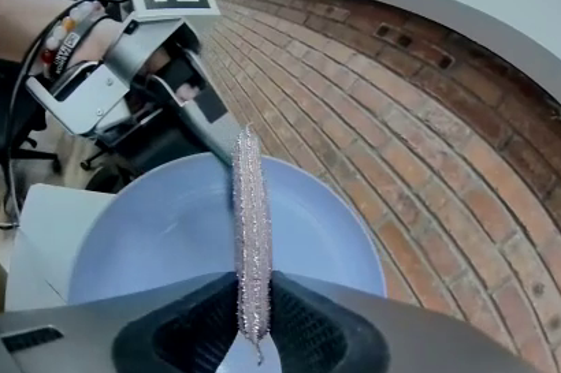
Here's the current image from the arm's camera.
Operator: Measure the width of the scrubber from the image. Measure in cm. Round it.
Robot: The scrubber measures 2 centimetres across.
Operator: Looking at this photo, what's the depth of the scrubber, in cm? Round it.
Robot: The scrubber lies at roughly 11 centimetres from the camera.
